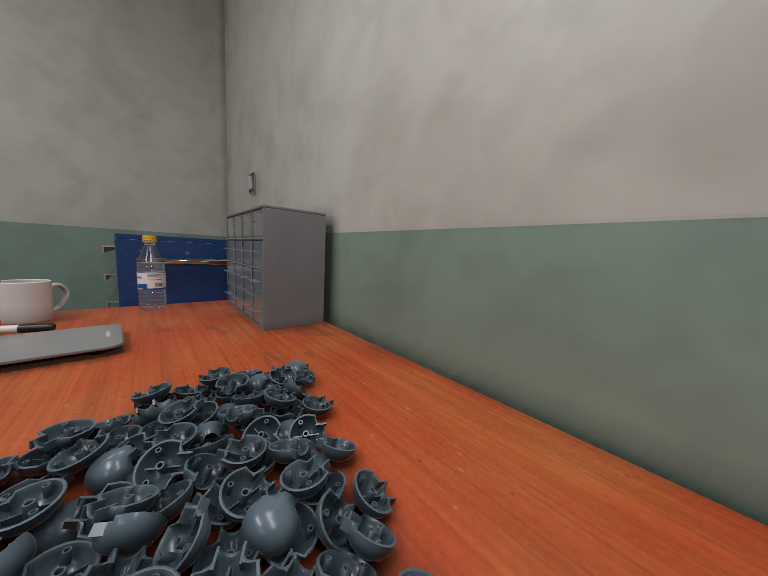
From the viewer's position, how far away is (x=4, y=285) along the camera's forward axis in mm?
588

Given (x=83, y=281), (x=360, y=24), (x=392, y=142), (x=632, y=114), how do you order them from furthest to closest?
(x=83, y=281), (x=360, y=24), (x=392, y=142), (x=632, y=114)

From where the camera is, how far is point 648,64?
10.74 inches

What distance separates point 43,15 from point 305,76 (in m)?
1.359

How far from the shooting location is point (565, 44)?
0.325 m

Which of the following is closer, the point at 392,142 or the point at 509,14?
the point at 509,14

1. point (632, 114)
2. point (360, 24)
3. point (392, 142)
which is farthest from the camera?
point (360, 24)

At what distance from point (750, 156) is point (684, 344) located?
0.169 m

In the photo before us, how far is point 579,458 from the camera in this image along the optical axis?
28.8cm

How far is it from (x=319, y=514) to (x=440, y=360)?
13.23 inches

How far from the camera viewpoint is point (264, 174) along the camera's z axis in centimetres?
116.0

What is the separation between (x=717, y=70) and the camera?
0.240 metres

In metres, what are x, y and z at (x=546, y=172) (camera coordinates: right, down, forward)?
(0.207, -0.147, 0.346)

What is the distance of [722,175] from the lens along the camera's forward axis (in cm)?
24.1

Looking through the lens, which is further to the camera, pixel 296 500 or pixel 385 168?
pixel 385 168

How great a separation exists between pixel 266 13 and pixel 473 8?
1.089 m

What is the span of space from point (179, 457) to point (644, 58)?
1.903ft

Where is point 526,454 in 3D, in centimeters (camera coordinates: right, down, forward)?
(15.1, 17.7, 28.9)

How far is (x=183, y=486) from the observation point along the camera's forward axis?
217 millimetres

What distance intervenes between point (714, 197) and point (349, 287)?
60.0 cm

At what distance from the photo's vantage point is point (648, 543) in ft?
0.667

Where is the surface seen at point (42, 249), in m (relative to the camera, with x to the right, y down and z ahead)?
(-1.560, -0.176, 1.244)
